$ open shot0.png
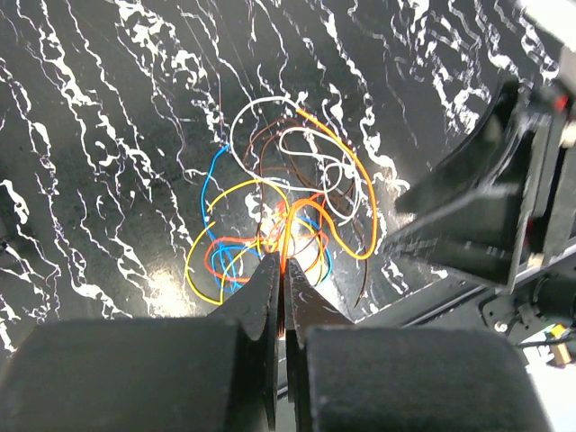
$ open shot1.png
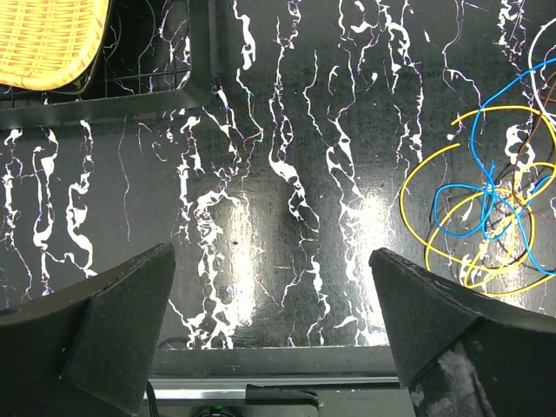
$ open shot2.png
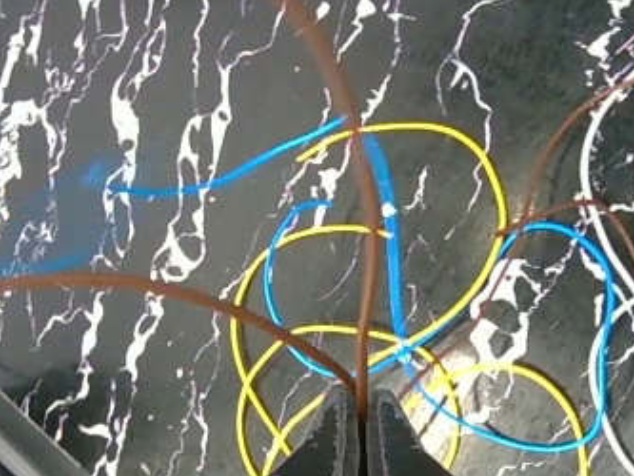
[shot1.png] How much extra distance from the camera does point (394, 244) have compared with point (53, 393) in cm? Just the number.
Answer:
25.3
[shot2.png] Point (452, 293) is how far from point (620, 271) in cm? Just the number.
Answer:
6.2
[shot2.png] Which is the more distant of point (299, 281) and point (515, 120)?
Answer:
point (299, 281)
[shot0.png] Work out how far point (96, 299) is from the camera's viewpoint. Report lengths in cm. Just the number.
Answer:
40.4
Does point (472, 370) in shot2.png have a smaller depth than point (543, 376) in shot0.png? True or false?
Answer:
false
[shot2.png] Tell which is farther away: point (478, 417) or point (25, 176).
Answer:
point (25, 176)
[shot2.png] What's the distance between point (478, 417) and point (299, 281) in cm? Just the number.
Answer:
9.6
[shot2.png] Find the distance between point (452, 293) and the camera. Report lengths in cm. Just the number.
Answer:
28.0
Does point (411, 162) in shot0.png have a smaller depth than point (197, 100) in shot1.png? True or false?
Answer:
false
